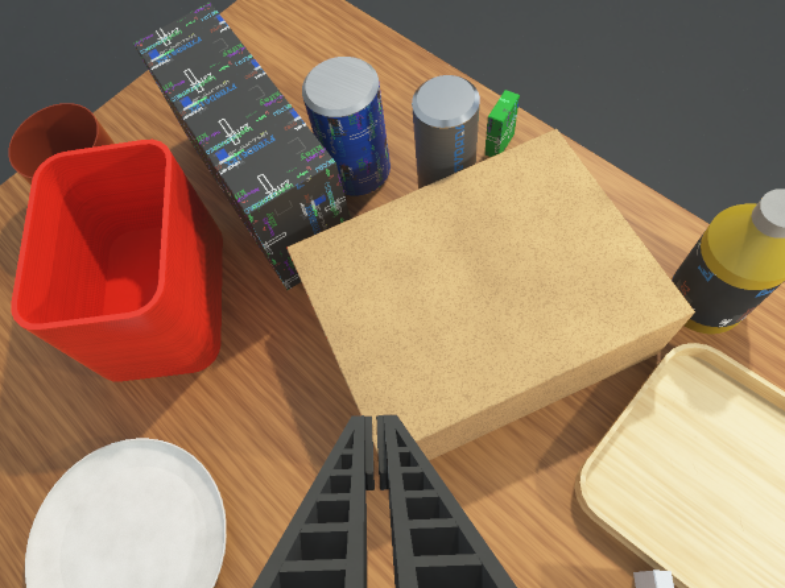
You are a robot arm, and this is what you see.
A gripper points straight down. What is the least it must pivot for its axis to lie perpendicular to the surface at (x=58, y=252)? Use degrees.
90°
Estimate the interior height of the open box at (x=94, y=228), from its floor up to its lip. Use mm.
121 millimeters
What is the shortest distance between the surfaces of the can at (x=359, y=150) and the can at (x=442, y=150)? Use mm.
35 millimeters
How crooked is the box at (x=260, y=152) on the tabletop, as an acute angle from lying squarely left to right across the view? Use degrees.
57°
